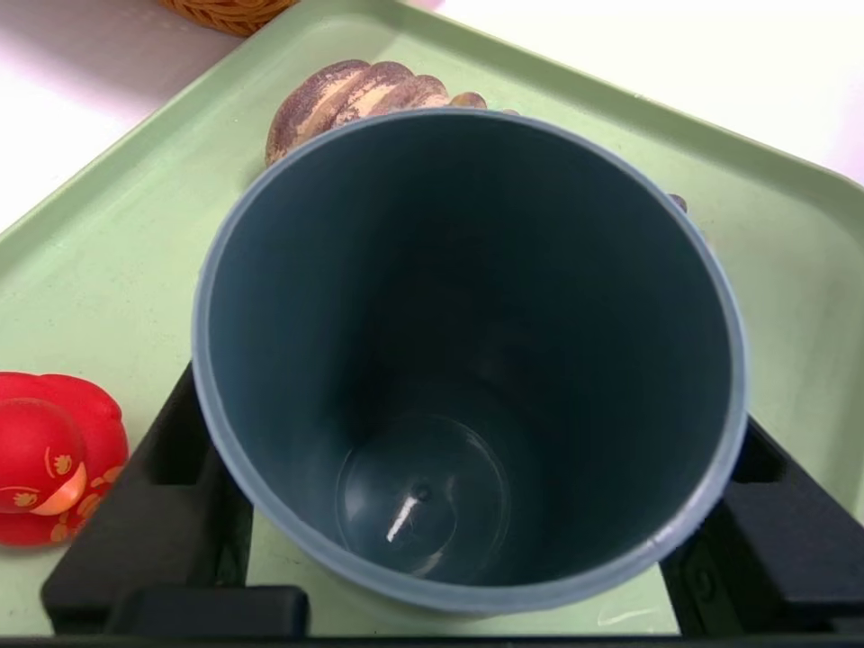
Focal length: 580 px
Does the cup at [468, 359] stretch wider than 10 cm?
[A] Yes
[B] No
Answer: [B] No
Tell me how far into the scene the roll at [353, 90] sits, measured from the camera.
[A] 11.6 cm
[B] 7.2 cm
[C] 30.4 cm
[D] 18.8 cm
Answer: [D] 18.8 cm
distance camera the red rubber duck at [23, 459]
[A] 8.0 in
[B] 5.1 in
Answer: [B] 5.1 in
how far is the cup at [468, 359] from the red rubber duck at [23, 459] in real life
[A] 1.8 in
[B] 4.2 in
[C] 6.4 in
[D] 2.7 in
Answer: [B] 4.2 in
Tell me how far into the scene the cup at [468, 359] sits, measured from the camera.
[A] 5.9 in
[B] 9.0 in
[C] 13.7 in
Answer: [A] 5.9 in
